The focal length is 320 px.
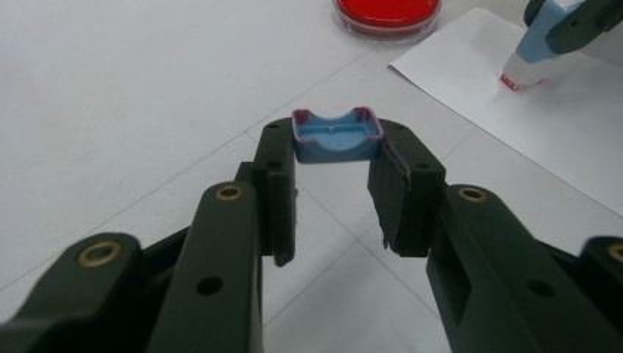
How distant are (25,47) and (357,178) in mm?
272

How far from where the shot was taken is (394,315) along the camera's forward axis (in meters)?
0.131

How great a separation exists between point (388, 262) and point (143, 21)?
0.263m

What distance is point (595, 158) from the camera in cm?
16.9

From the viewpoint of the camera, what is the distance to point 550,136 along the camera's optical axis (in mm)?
178

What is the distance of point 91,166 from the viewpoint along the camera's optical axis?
7.01 inches

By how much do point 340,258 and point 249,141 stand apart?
85mm

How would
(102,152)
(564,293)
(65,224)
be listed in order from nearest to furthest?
(564,293) < (65,224) < (102,152)

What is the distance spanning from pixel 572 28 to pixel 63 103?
0.298 metres

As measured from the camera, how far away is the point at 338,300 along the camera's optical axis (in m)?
0.135

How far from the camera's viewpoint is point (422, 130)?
0.606 feet

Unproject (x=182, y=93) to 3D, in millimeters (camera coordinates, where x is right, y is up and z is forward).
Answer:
(-84, 55, 209)

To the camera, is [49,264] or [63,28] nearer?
[49,264]

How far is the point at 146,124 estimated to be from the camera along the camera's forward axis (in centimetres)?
19.5

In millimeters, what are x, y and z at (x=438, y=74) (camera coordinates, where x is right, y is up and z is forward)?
(83, 67, 209)

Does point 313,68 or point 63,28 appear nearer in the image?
point 313,68

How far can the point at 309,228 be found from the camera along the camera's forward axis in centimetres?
15.4
